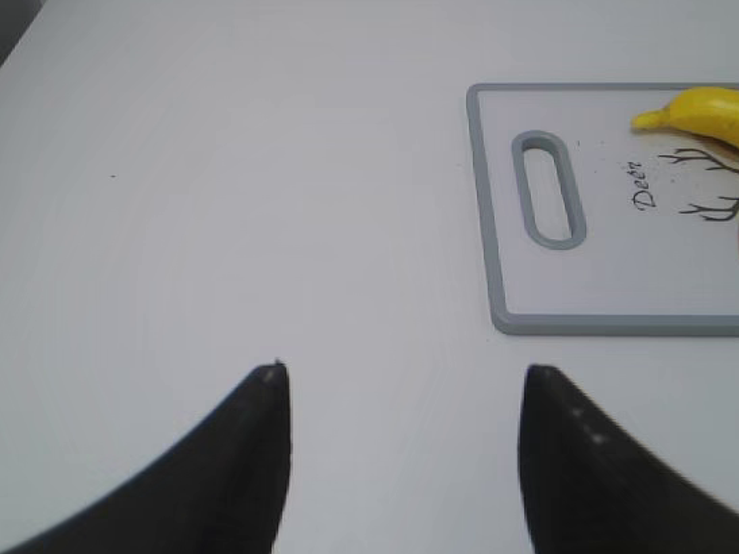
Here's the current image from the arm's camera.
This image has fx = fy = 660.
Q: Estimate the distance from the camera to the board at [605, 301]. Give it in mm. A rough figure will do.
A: Around 398 millimetres
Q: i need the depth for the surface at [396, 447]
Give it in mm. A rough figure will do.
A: Around 354 millimetres
